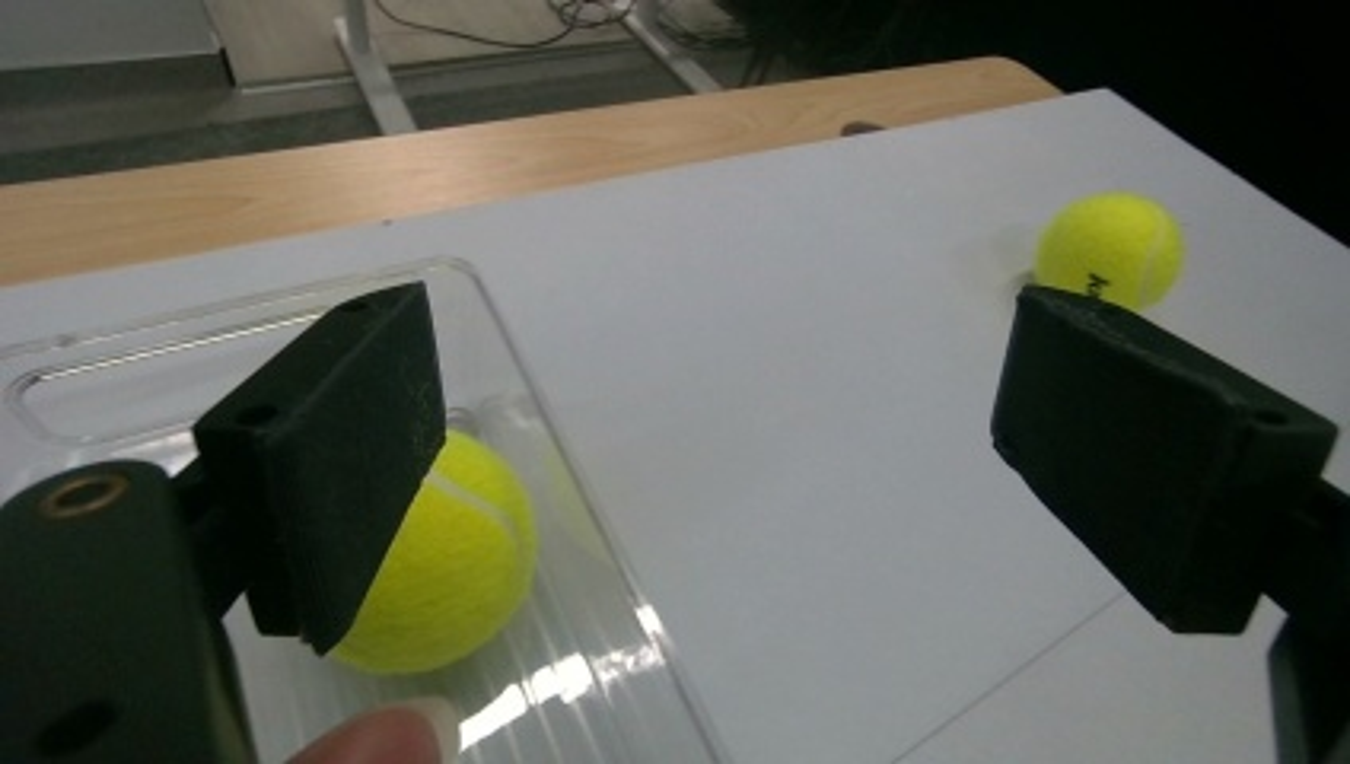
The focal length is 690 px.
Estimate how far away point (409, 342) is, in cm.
9.2
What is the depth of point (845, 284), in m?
0.361
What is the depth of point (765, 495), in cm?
26.9
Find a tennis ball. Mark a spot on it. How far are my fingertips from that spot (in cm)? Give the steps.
Where the fingertips would meet: pixel (705, 352), depth ≈ 10.8 cm
Tennis ball: pixel (447, 593), depth ≈ 17.0 cm
Ahead = object depth − fingertip depth = 17.0 − 10.8 = 6.2 cm
Right of the fingertips ≈ -6.1 cm
Down from the fingertips ≈ 5.7 cm
Distance = √(ahead² + right² + down²) = √(6.2² + (-6.1)² + 5.7²) = 10.4 cm
